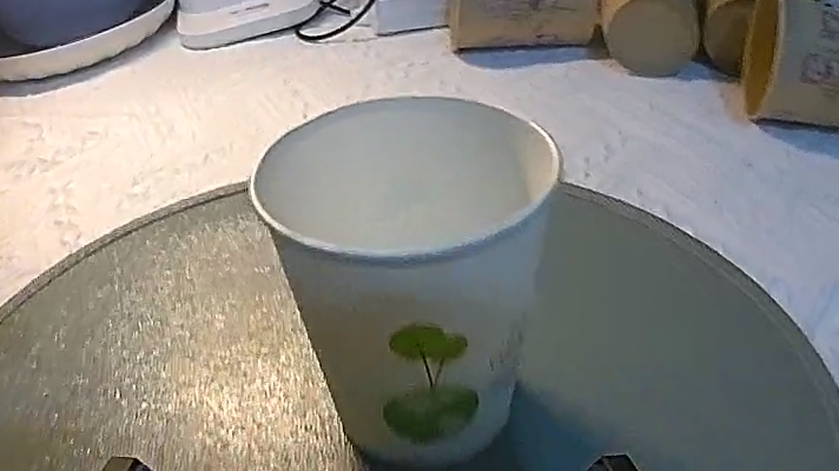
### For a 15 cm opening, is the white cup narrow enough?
yes

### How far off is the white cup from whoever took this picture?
15.0 cm

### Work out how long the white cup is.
9.8 cm

